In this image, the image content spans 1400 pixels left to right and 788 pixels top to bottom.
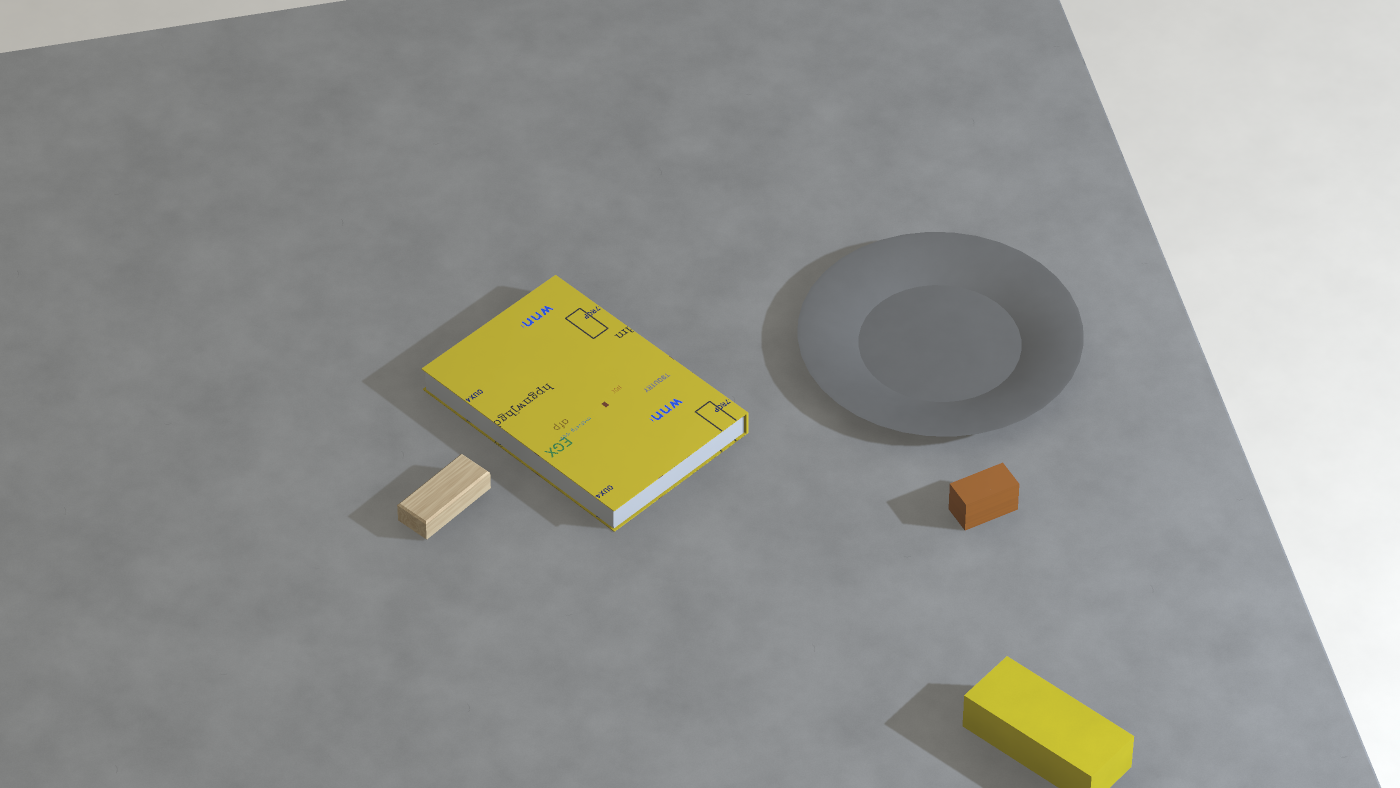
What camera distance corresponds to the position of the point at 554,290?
3924 millimetres

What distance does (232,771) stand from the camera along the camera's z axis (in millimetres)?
3640

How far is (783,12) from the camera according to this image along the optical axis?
4.164 m

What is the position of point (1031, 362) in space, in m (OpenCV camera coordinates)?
(0.239, -0.023, 3.893)

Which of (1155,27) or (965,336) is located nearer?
(965,336)

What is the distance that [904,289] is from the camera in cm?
395.0

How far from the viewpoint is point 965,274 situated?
3.955 meters

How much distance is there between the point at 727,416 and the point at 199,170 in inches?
18.98

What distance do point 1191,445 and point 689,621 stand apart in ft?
1.296

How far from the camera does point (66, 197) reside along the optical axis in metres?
4.024

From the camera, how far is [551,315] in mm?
3907

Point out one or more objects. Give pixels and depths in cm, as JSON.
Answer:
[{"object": "plate", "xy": [940, 334], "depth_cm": 391.8}]

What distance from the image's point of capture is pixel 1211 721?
3.669 metres

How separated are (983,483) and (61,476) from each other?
2.145ft

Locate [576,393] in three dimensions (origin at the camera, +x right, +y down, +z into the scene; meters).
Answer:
(-0.088, 0.000, 3.853)

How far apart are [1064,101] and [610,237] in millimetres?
373

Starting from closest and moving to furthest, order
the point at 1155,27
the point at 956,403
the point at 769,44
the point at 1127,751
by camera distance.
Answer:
the point at 1127,751 → the point at 956,403 → the point at 769,44 → the point at 1155,27

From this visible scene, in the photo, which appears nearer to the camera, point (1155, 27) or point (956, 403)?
point (956, 403)
